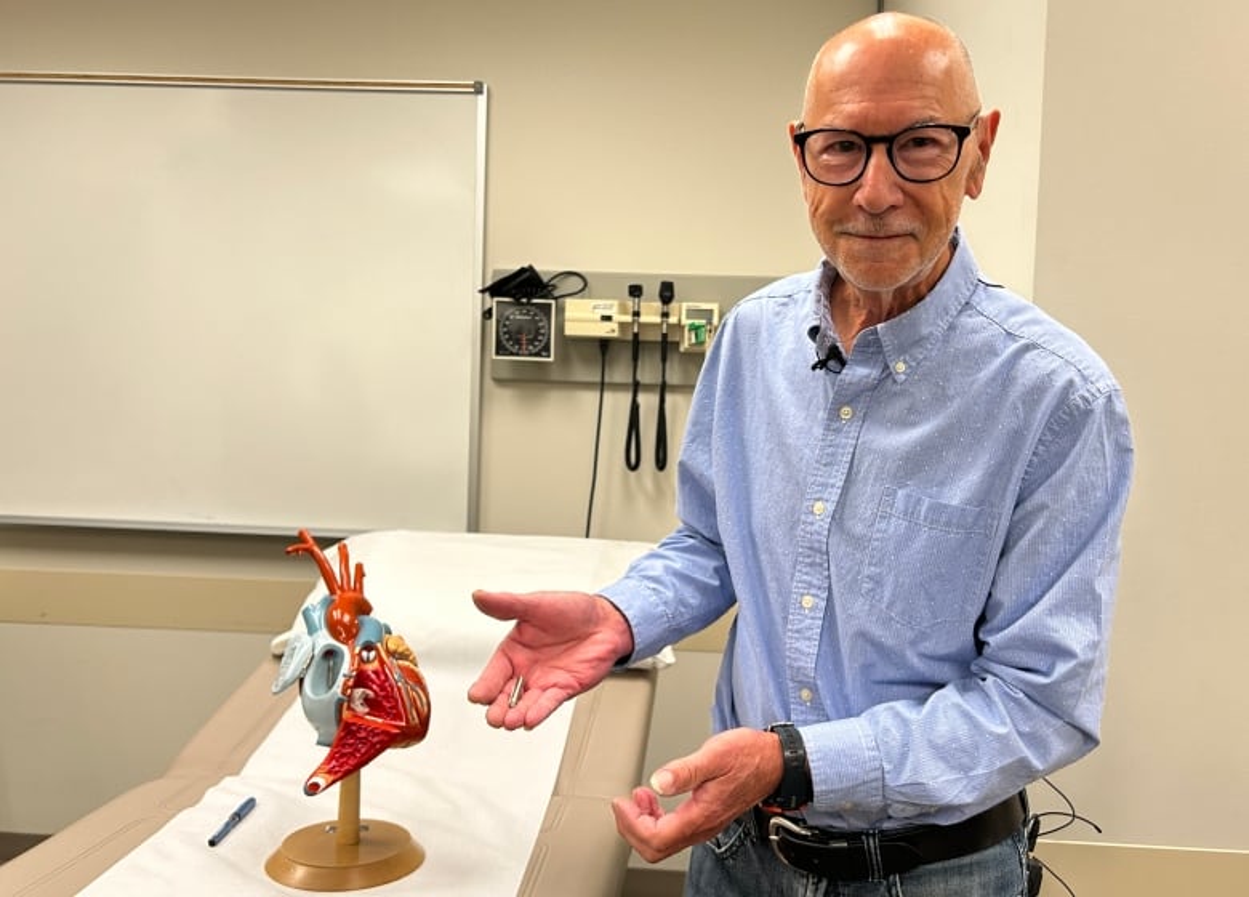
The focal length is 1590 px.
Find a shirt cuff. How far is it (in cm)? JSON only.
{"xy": [846, 771], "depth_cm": 122.5}
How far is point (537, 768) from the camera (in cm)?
184.6
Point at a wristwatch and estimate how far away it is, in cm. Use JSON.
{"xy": [791, 771], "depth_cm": 122.9}
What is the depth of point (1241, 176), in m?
1.71
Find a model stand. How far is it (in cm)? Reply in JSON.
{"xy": [345, 849], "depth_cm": 155.4}
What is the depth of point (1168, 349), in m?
1.73
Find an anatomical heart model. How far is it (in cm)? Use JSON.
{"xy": [354, 729], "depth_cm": 151.3}
